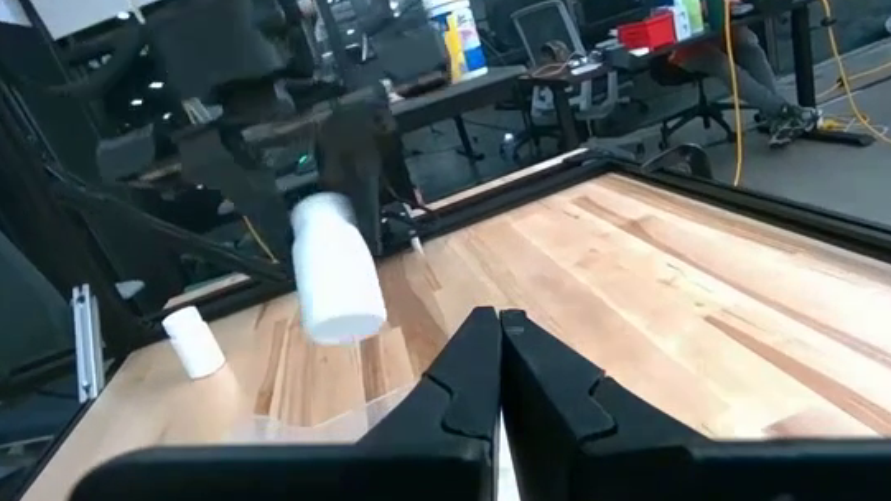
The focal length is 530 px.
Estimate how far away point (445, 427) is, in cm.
6.1
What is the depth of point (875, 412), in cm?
27.9
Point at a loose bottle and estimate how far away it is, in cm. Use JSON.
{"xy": [193, 340], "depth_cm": 58.6}
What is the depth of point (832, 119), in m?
2.963
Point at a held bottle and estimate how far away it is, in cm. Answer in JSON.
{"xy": [333, 276], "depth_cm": 24.0}
